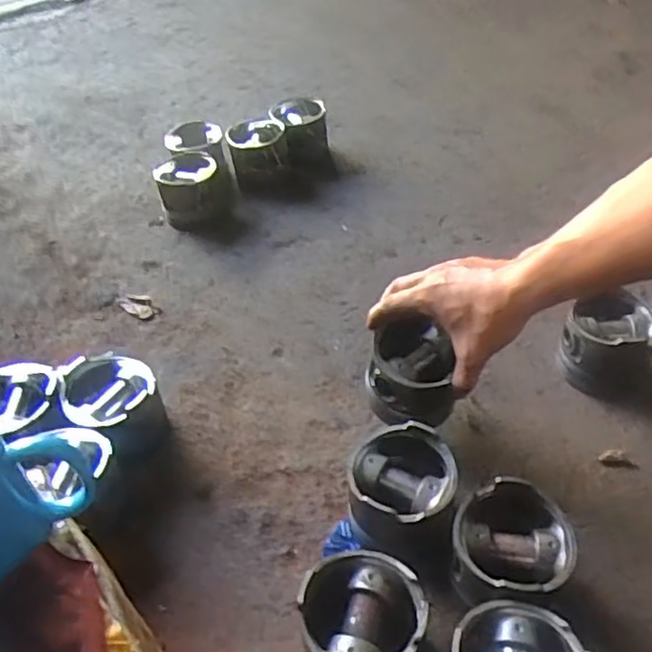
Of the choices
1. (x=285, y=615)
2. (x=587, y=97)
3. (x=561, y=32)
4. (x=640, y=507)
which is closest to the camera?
(x=285, y=615)

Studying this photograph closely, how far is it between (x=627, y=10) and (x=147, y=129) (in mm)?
1157

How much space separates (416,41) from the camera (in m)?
1.488

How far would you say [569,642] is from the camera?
0.474 m

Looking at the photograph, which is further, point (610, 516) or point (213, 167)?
point (213, 167)

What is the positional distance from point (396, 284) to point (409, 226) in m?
0.372

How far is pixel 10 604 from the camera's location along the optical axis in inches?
15.47

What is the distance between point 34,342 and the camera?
2.765 feet

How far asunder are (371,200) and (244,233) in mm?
212

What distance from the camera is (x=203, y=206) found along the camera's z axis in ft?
3.193

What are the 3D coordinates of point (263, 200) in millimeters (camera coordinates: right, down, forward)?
(-97, -194, 1021)

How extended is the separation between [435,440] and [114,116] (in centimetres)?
100.6

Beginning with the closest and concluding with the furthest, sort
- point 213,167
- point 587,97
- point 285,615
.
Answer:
point 285,615 < point 213,167 < point 587,97

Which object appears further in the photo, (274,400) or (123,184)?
(123,184)

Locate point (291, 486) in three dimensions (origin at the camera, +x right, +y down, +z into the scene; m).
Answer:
(-0.035, 0.161, 0.665)

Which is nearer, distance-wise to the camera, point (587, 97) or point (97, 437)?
point (97, 437)

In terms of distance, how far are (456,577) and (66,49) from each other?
1527 millimetres

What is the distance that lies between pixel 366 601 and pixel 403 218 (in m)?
0.612

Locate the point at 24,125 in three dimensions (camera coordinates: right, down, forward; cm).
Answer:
(-59.2, -39.3, 130.1)

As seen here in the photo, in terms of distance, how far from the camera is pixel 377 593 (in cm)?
51.2

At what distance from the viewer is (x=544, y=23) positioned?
151.1 cm

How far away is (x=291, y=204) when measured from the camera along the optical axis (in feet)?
3.396

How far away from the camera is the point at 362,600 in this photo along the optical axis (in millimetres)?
510
